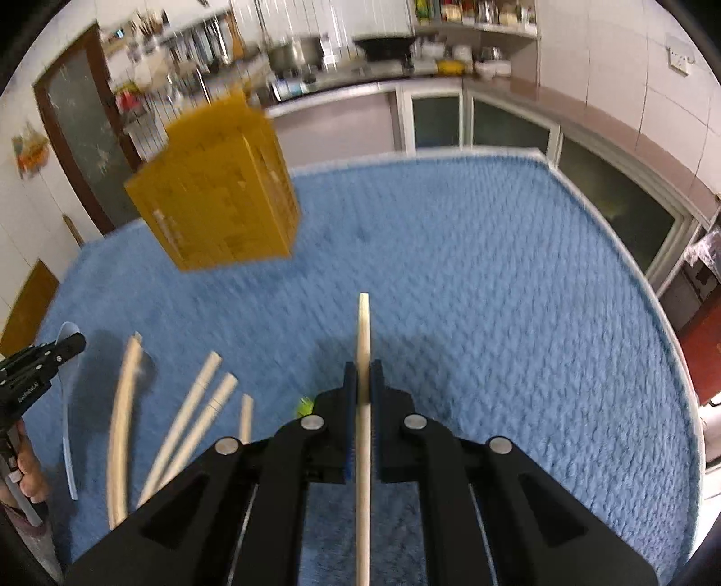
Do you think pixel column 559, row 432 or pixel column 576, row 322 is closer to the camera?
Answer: Pretty sure it's pixel column 559, row 432.
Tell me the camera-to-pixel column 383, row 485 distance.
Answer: About 13.9 centimeters from the camera.
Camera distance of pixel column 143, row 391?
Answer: Estimated at 19.2 centimeters.
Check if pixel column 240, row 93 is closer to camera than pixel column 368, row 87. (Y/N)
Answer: Y
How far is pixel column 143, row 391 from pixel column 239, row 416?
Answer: Just about 11.9 centimeters.
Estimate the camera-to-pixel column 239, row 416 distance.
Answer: Estimated at 17.7 centimeters.
